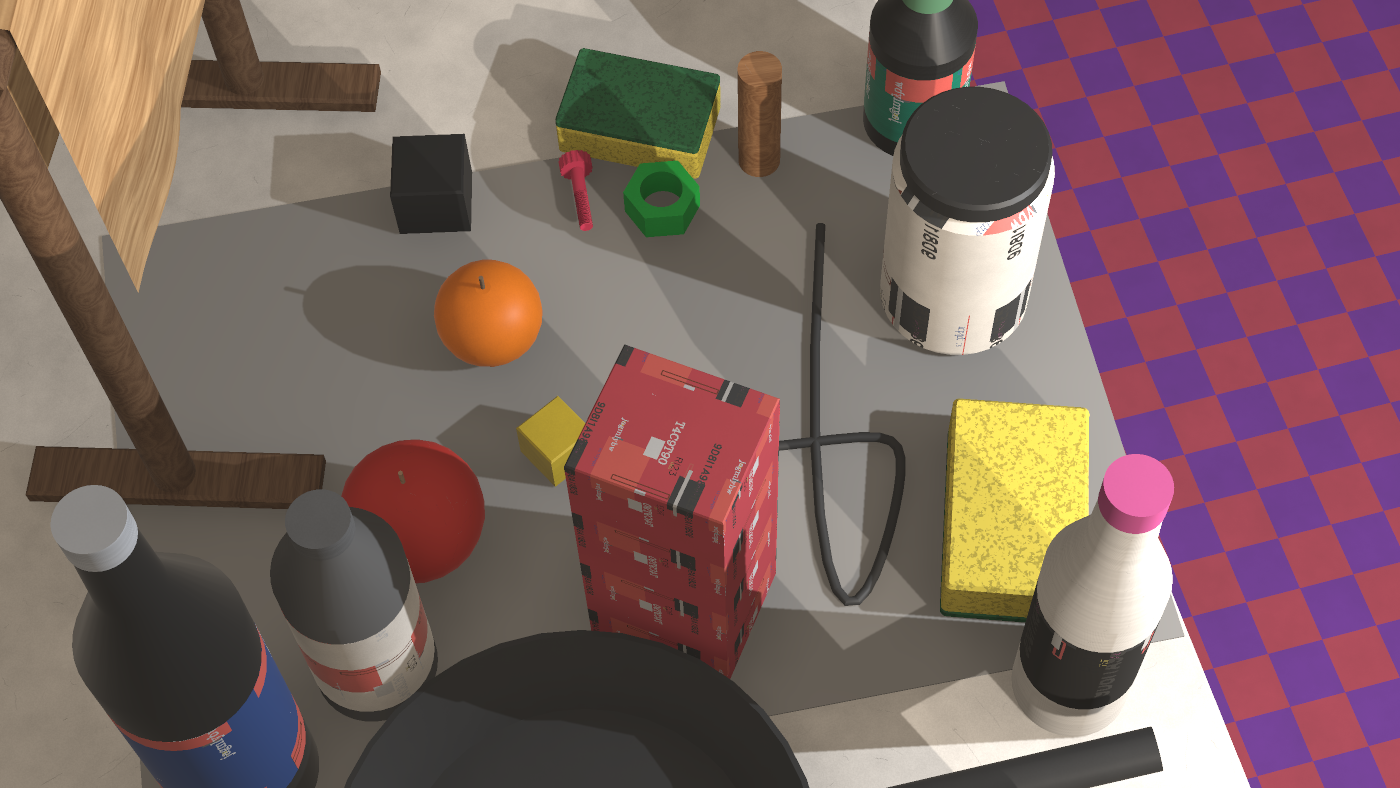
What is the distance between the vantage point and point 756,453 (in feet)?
3.22

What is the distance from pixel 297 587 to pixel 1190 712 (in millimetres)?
460

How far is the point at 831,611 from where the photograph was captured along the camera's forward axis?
115.3cm

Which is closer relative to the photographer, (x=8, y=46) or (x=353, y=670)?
(x=8, y=46)

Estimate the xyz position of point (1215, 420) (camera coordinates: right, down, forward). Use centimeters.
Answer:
(46.7, 2.4, 196.9)

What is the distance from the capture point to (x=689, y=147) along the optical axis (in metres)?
1.26

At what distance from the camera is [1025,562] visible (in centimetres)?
112.2

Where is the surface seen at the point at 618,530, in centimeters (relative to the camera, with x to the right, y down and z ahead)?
(-3.8, 6.4, 101.5)

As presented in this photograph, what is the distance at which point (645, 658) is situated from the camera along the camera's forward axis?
1102 mm

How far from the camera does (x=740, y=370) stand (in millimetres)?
1224

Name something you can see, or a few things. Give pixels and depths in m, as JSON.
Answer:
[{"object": "bottle", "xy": [352, 606], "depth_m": 1.015}]

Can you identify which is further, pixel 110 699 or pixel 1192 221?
pixel 1192 221

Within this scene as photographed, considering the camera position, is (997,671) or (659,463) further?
(997,671)

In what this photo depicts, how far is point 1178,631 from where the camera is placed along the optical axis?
3.752ft

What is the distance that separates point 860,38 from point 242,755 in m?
0.59

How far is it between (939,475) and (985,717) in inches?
5.52

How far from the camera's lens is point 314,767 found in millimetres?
1106

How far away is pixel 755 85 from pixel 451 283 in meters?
0.20
